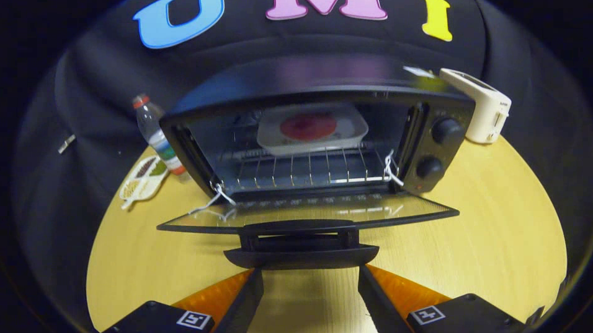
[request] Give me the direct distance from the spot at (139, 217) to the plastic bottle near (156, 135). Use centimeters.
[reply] 20.2cm.
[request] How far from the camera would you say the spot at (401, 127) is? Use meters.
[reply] 0.207m.
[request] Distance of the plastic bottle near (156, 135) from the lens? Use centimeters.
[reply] 29.0cm.
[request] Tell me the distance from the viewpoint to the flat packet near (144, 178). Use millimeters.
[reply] 405mm.
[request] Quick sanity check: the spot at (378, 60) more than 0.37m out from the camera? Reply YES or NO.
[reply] NO.
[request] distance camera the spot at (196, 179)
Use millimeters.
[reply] 263mm.
